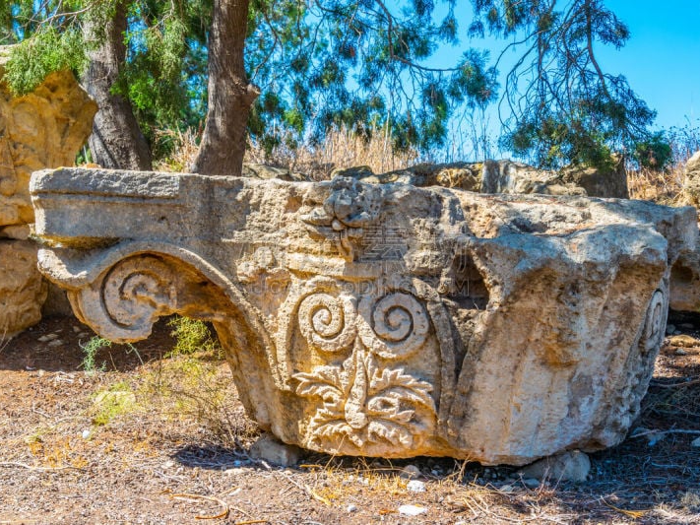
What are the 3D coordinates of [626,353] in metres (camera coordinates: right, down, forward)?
(1.12, 0.37, 3.05)

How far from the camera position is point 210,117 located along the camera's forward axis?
4843mm

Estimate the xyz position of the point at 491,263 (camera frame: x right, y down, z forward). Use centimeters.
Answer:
(53, 0, 281)

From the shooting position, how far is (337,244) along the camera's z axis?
9.49 ft

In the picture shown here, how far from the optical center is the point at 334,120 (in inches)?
219

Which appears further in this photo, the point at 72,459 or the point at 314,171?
the point at 314,171

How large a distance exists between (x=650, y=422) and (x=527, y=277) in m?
1.49

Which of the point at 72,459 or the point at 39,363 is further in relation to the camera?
the point at 39,363

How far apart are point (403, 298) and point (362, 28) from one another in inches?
121

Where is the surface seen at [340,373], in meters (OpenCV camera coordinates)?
(-0.04, 0.44, 2.99)

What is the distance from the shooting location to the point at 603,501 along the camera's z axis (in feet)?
9.48

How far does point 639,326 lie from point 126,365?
3.35 m

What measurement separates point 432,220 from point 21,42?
2.89 meters

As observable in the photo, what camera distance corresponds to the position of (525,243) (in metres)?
2.80

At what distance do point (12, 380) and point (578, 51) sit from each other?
4.22 metres

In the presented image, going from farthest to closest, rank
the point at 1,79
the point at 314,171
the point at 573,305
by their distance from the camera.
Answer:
the point at 314,171 → the point at 1,79 → the point at 573,305

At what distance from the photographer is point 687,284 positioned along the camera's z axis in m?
4.98

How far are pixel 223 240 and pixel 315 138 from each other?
2.82 m

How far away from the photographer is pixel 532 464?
10.3ft

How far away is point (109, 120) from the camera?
5.71 metres

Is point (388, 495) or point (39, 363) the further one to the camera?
point (39, 363)

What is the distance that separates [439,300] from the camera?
9.61 ft

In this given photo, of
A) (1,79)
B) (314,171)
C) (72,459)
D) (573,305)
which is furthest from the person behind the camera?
(314,171)
